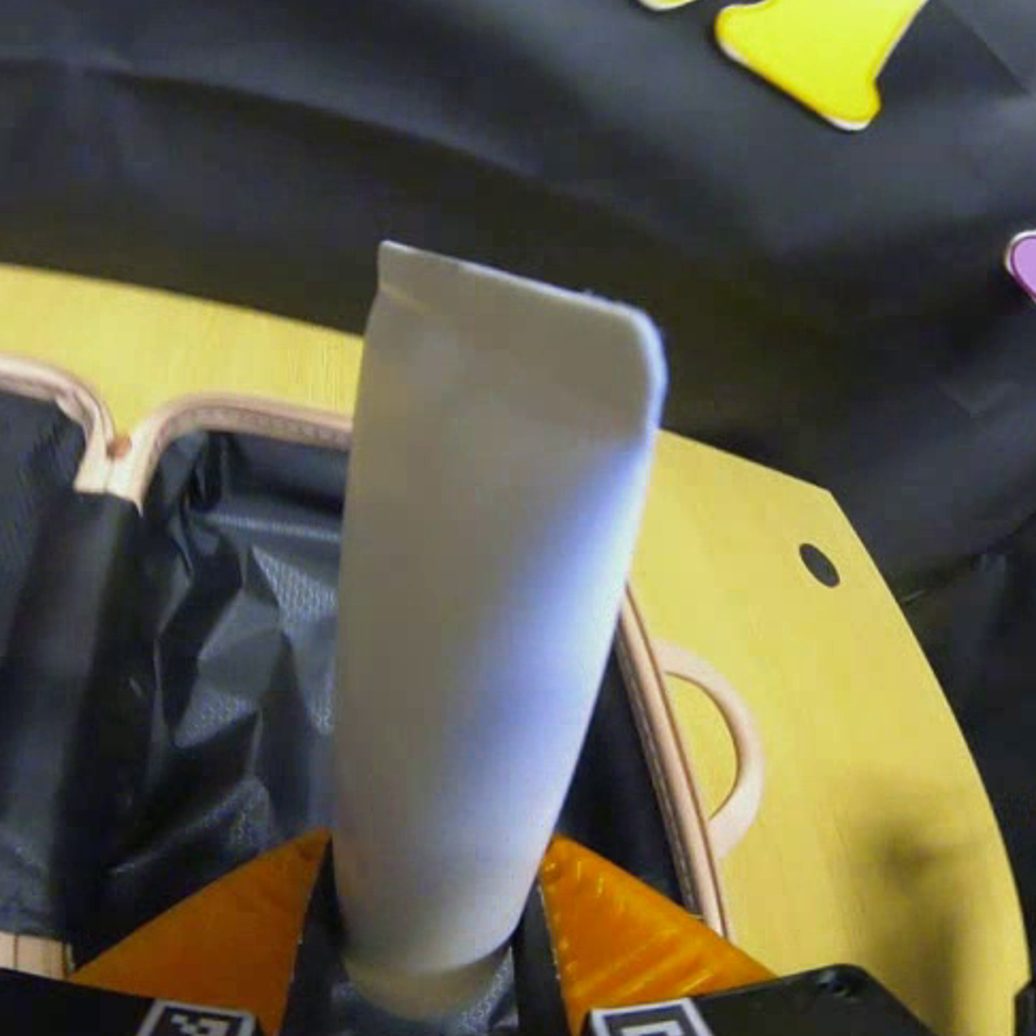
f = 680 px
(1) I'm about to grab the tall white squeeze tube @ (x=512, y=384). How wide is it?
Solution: Around 1.3 in, I'd say.
